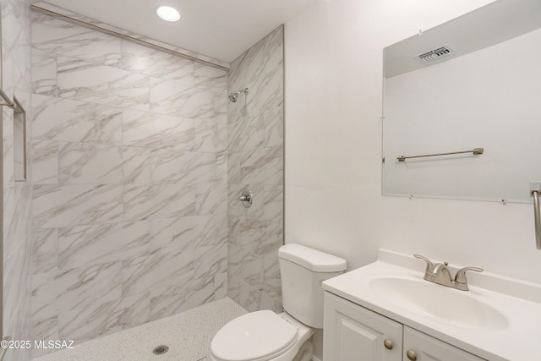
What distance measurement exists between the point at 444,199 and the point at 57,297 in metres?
2.49

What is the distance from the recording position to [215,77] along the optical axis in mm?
2480

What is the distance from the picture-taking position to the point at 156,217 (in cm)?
215

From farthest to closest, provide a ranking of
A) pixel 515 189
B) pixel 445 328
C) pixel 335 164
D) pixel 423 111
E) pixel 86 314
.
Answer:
pixel 86 314 → pixel 335 164 → pixel 423 111 → pixel 515 189 → pixel 445 328

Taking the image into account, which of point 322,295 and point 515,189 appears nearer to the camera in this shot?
point 515,189

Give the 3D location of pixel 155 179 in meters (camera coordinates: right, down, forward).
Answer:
(-0.99, -0.01, 2.15)

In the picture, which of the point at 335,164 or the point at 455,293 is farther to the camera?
the point at 335,164

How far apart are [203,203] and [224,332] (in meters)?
1.31

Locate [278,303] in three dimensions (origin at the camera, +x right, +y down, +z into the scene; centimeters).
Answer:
(6, 95, 192)

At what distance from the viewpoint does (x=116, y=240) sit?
6.47 ft

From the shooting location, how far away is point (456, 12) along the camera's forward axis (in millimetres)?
1068

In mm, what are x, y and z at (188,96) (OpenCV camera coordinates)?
(-760, -780, 2311)

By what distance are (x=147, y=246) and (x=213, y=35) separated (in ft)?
6.09

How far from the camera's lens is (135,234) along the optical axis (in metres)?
2.05

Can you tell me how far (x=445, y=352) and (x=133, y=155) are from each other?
87.1 inches

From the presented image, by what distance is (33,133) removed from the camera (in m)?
1.67

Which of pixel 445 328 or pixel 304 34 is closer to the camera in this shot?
pixel 445 328

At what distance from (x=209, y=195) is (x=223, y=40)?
141cm

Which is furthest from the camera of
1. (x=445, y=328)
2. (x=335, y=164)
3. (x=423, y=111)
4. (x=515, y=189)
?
(x=335, y=164)

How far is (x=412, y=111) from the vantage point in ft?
4.06

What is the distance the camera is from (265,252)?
2066 mm

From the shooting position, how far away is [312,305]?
1.40 m

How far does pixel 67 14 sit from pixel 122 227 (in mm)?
1597
